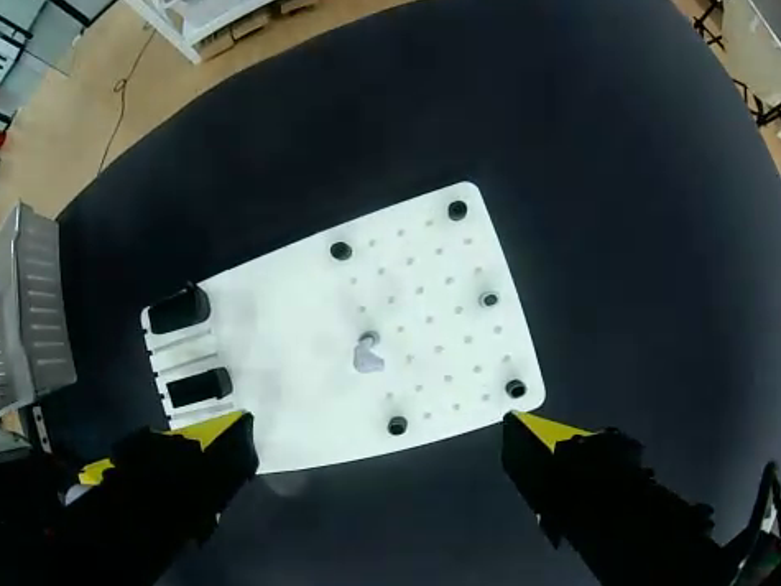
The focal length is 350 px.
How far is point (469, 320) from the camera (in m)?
0.22
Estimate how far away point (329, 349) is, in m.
0.23
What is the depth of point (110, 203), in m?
0.28
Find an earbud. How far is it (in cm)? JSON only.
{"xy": [369, 353], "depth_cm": 19.5}
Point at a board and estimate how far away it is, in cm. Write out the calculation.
Location: (429, 265)
Endpoints: (303, 239), (375, 455)
Span in the image = √((375 - 303)² + (455 - 239)²) = 228 px
Physical span ≈ 15.7 cm
Depth = focal length · physical span / span in the image = 350 · 15.7 / 228 = 24.1 cm
